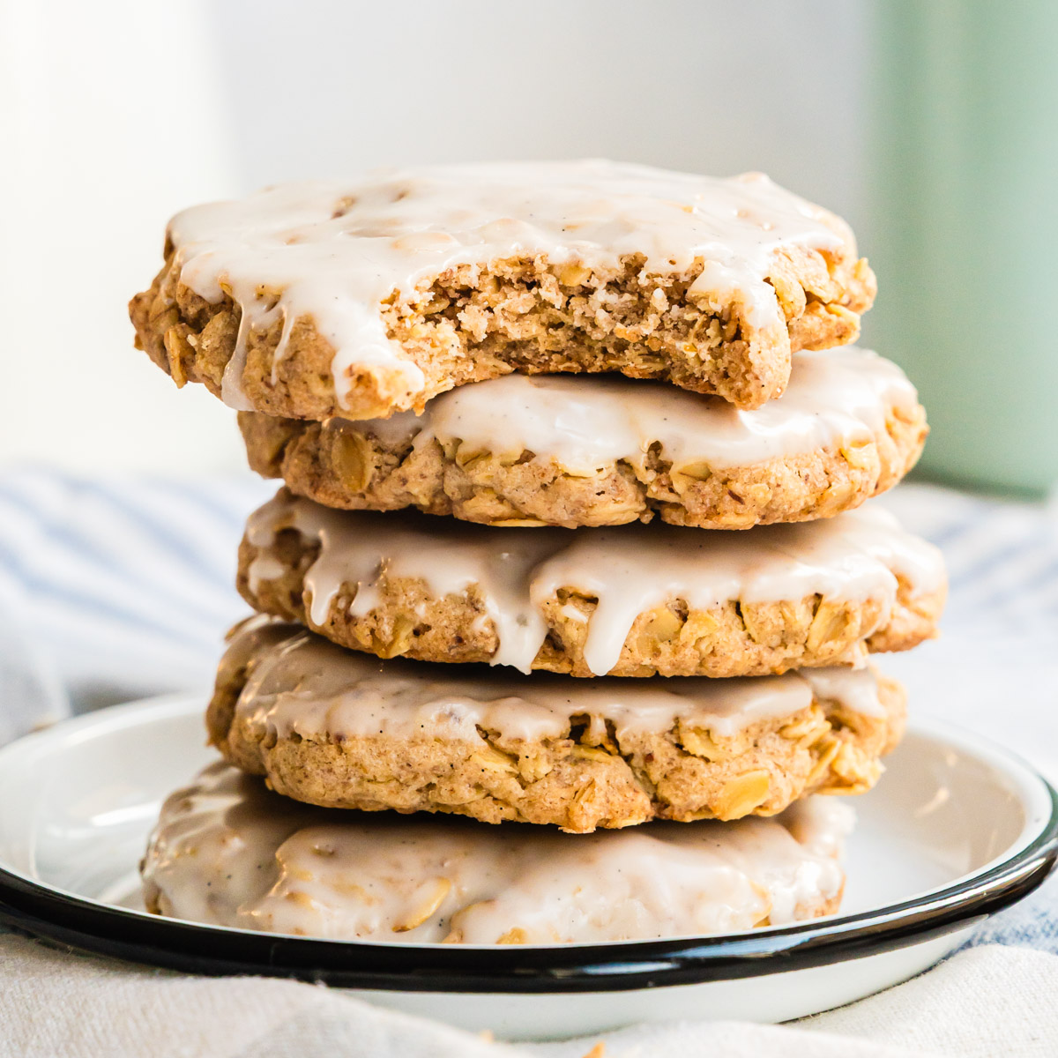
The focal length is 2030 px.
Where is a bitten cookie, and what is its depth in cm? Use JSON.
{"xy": [499, 287], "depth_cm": 21.3}
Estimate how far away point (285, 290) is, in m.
0.206
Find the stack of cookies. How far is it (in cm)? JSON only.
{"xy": [538, 555], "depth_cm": 22.5}
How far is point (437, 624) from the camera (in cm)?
21.9
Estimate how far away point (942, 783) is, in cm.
27.3
